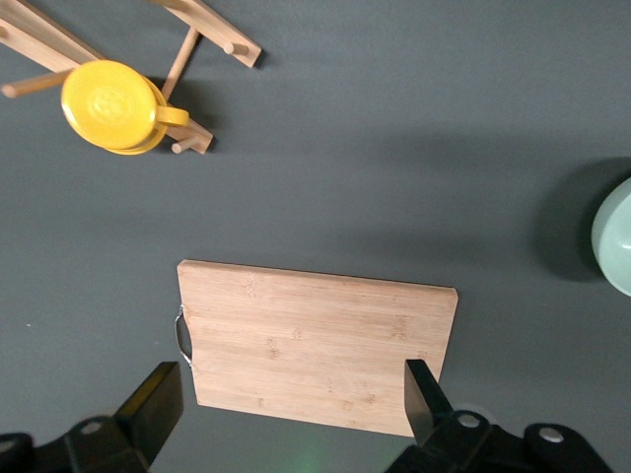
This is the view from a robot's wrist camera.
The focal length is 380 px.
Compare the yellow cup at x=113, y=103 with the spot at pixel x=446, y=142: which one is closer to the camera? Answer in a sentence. Depth-wise, of the yellow cup at x=113, y=103 and the spot at pixel x=446, y=142, the nearer is the yellow cup at x=113, y=103.
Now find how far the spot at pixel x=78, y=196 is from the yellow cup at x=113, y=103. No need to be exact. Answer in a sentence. The direct distance between the yellow cup at x=113, y=103 and the spot at pixel x=78, y=196 works out to 214 mm.
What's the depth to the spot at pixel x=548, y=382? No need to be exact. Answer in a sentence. The camera is separated from the spot at pixel x=548, y=382 by 473 mm.
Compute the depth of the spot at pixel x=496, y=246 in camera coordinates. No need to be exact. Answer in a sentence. The distance between the lens and the spot at pixel x=496, y=246 is 409 mm.
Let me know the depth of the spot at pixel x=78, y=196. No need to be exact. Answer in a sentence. The distance from the camera to the spot at pixel x=78, y=196 is 457 mm.
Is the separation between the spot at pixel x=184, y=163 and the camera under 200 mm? No.
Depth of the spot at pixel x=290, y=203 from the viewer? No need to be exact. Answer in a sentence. The camera sees the spot at pixel x=290, y=203 at a depth of 421 mm.
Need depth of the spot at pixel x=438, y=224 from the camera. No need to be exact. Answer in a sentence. In camera coordinates, the spot at pixel x=438, y=224 has a depth of 407 mm.
